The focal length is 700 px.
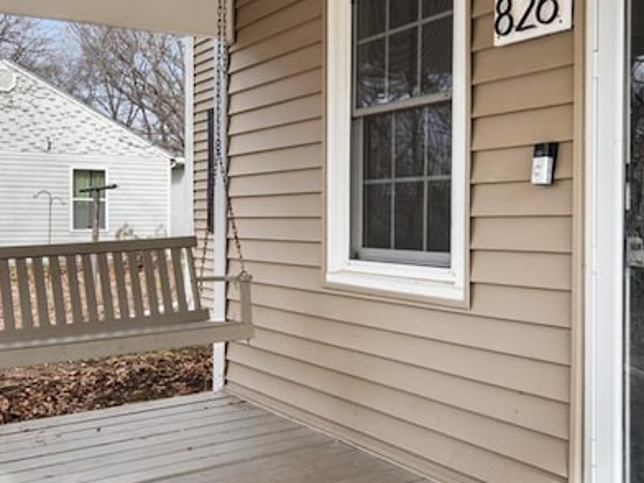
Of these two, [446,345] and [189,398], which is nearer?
[446,345]

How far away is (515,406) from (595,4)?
1.40 metres

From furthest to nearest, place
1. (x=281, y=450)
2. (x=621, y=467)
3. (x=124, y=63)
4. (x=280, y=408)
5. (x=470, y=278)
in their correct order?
(x=124, y=63) → (x=280, y=408) → (x=281, y=450) → (x=470, y=278) → (x=621, y=467)

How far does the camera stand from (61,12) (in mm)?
3912

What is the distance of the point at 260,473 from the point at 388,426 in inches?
24.1

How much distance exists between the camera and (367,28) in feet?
11.2

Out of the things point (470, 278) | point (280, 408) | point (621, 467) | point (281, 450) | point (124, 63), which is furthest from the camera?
point (124, 63)

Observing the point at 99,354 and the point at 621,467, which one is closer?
the point at 621,467

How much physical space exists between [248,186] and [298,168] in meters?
0.59

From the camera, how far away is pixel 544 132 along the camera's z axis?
95.7 inches

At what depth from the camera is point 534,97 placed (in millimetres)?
2465

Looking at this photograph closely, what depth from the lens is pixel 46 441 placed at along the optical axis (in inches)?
137

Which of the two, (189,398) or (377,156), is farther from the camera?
(189,398)

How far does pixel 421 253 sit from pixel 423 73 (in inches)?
31.2

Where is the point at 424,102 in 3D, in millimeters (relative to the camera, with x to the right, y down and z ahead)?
(445, -603, 3056)

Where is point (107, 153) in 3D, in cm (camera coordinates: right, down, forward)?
(-409, -167, 1326)

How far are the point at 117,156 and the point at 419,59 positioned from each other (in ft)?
36.7

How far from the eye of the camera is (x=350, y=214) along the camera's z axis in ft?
11.5

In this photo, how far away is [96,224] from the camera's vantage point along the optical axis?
486 inches

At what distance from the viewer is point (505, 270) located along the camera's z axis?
102 inches

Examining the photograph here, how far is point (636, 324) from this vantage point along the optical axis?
86.6 inches

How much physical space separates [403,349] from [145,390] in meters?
2.83

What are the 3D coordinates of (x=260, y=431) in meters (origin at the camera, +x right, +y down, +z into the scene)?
(-0.32, 0.99, 3.64)
